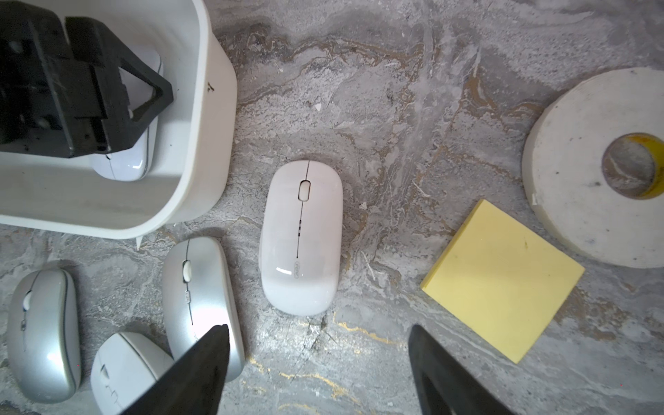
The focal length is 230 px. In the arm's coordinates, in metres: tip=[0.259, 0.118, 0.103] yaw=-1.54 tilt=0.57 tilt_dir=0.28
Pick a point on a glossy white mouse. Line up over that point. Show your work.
Glossy white mouse: at (125, 166)
Where the gripper would land: (336, 289)
Offset right in the image ≈ -0.183 m
Offset up in the image ≈ 0.090 m
Image right, in the arm's axes = (cos(yaw), sin(yaw)) = (cos(-1.54), sin(-1.54)) = (0.031, -1.000)
Image up, in the arm's axes = (-sin(yaw), cos(yaw)) = (1.000, 0.031)
Move = offset right * image right + offset up * image up = -0.183 * (0.031, -1.000) + 0.090 * (1.000, 0.031) = (0.084, 0.186) m
Target = tip + move = (0.259, 0.118) + (0.084, 0.186) = (0.343, 0.304) m
Distance to move = sqrt(0.084^2 + 0.186^2) = 0.204 m
Lined up already (within 0.02 m)? 0.204 >= 0.02, so no
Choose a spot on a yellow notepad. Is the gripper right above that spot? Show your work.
Yellow notepad: at (501, 277)
Where the gripper would land: (336, 289)
Offset right in the image ≈ 0.115 m
Offset up in the image ≈ 0.009 m
Image right, in the arm's axes = (cos(yaw), sin(yaw)) = (cos(-1.54), sin(-1.54)) = (0.031, -1.000)
Image up, in the arm's axes = (-sin(yaw), cos(yaw)) = (1.000, 0.031)
Move = offset right * image right + offset up * image up = 0.115 * (0.031, -1.000) + 0.009 * (1.000, 0.031) = (0.013, -0.115) m
Target = tip + move = (0.259, 0.118) + (0.013, -0.115) = (0.272, 0.003) m
Distance to move = sqrt(0.013^2 + (-0.115)^2) = 0.116 m
Lined up (within 0.02 m)? 0.116 >= 0.02, so no
